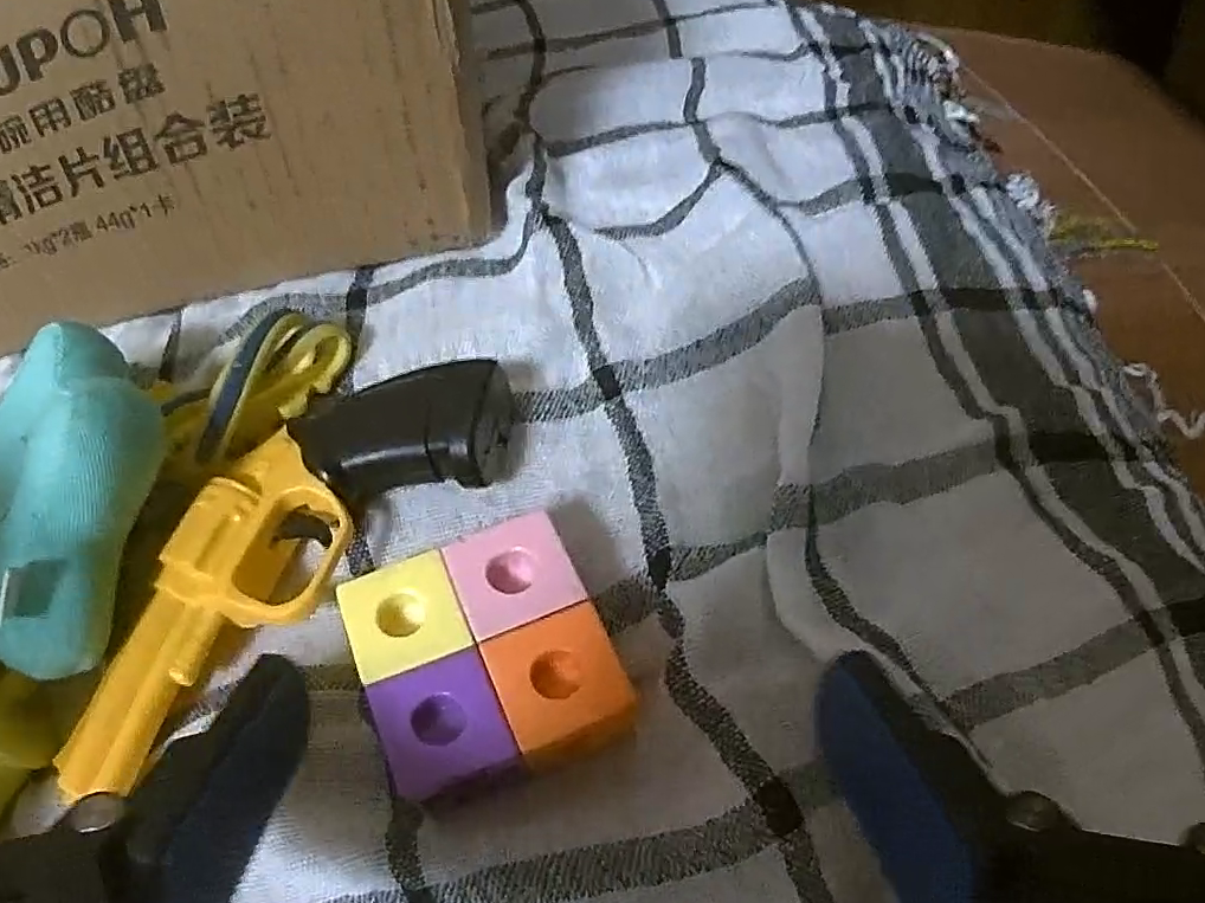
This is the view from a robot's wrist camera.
<question>A person faces the camera. To push the teal plush at (x=68, y=455) toward the four-coloured plastic block cube at (x=489, y=668), which way should they slide it, their right or left?</question>
<answer>left</answer>
<question>Which direction, right or left as seen by the camera, moves the four-coloured plastic block cube at (x=489, y=668) horizontally farther from the teal plush at (x=68, y=455)?</question>
<answer>right</answer>
<question>If objects in the photo were listed from top to bottom, which of the teal plush at (x=68, y=455) or the four-coloured plastic block cube at (x=489, y=668) would come earlier?</question>
<answer>the teal plush</answer>
